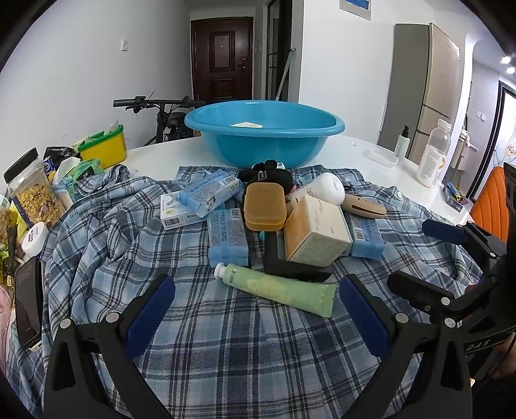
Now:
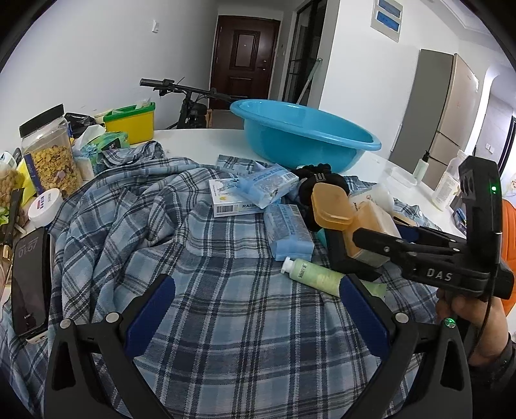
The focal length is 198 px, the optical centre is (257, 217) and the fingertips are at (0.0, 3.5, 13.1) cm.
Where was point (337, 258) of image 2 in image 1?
[271, 261]
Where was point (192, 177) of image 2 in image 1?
[146, 195]
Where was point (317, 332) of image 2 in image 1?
[249, 338]
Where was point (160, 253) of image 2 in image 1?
[113, 269]
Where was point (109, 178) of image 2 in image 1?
[79, 207]
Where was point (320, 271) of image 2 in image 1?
[250, 275]
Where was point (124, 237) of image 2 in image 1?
[90, 258]
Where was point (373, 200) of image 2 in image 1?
[313, 193]
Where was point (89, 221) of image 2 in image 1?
[66, 247]
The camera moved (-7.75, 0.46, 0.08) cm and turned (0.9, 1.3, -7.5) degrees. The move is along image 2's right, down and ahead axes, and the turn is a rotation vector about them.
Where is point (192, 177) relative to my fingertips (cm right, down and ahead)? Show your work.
In image 1: (146, 195)
Lens distortion: too large to triangulate
Estimated depth ≈ 26.2 cm
Right of the camera ≈ -9.0 cm
Down from the camera ≈ -5.6 cm
Offset = (right, down, depth) - fingertips = (-9.0, -5.6, 26.2) - (0.0, 3.5, 13.1) = (-9.0, -9.1, 13.1) cm
Is that point where the fingertips would close? no
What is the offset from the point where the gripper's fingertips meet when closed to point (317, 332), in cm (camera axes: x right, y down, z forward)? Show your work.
In image 1: (249, 338)
Lens distortion: too large to triangulate
Estimated depth ≈ 14.9 cm
Right of the camera ≈ 5.3 cm
Down from the camera ≈ 10.2 cm
Offset = (right, down, depth) - fingertips = (5.3, 10.2, 14.9) - (0.0, 3.5, 13.1) = (5.3, 6.7, 1.8) cm
Is that point where the fingertips would close? no
